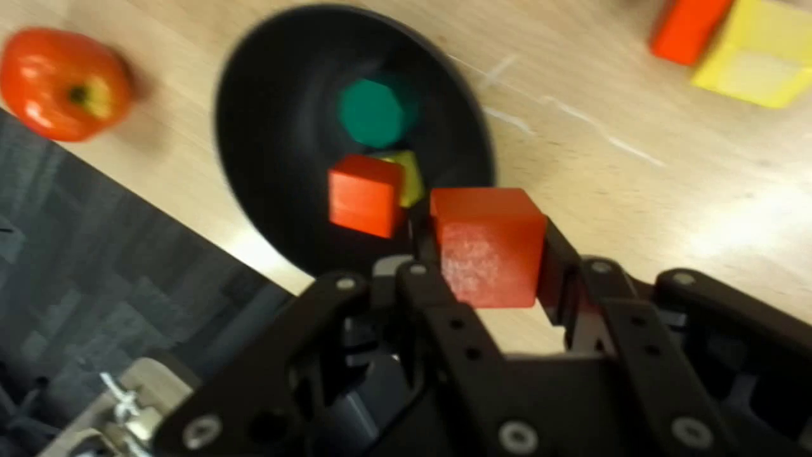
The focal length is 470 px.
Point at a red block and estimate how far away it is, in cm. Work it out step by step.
Position in the image: (365, 196)
Endpoints: (354, 230), (373, 158)
Size in pixels = sqrt((373 - 354)**2 + (230 - 158)**2) = 74 px
True size ~ 4.4 cm
Distance from the camera = focal length * true size / size in pixels = 470 * 4.4 / 74 = 27.9 cm
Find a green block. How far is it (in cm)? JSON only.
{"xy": [372, 112], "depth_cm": 26.6}
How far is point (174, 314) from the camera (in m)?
2.059
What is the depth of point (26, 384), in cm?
297.1
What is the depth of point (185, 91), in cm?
35.0
